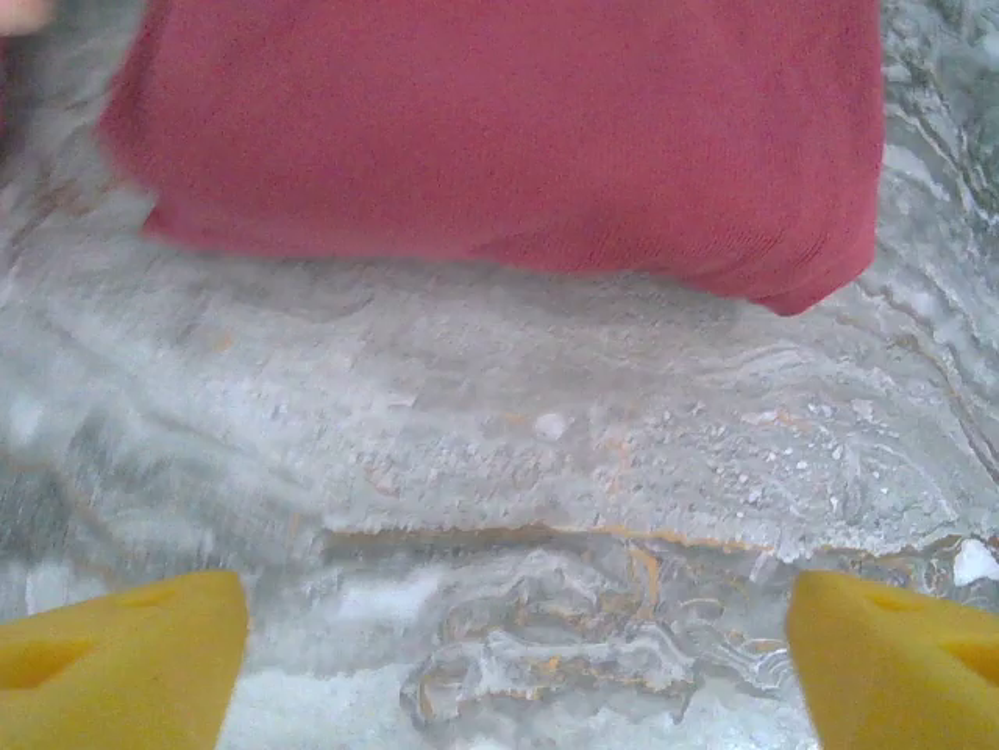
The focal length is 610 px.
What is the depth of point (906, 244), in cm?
24.8
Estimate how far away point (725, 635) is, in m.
0.225
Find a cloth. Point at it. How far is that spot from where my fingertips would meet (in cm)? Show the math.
Where the fingertips would meet: pixel (515, 606), depth ≈ 9.3 cm
Cloth: pixel (695, 141), depth ≈ 16.1 cm
Ahead = object depth - fingertip depth = 16.1 - 9.3 = 6.8 cm
Right of the fingertips ≈ 4.9 cm
Down from the fingertips ≈ -9.7 cm
Total distance = √(ahead² + right² + down²) = √(6.8² + 4.9² + (-9.7)²) = 12.8 cm
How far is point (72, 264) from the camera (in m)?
0.208
